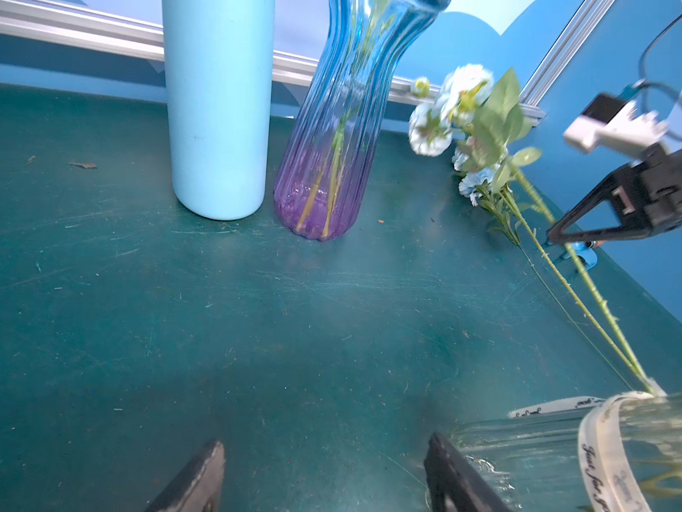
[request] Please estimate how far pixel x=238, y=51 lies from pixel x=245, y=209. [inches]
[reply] 5 inches.
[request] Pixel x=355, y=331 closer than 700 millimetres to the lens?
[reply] Yes.
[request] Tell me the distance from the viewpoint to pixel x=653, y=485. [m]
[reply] 0.11 metres.
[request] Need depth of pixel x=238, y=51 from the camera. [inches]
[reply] 8 inches.
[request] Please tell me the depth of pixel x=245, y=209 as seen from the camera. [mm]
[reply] 302 millimetres.
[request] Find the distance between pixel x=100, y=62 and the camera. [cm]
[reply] 36 centimetres.
